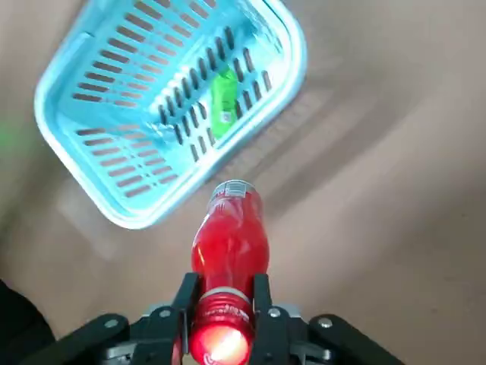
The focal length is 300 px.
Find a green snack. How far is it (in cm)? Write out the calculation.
Position in the image: (225, 83)
Edges: (212, 103), (235, 103)
Size in pixels = 235 - 212 = 23 px
Real size ~ 3.4 cm
Distance = focal length * real size / size in pixels = 300 * 3.4 / 23 = 44.3 cm
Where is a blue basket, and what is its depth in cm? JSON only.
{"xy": [124, 91], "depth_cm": 46.6}
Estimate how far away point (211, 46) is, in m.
0.475
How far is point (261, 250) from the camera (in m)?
0.169
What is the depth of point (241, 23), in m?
0.449
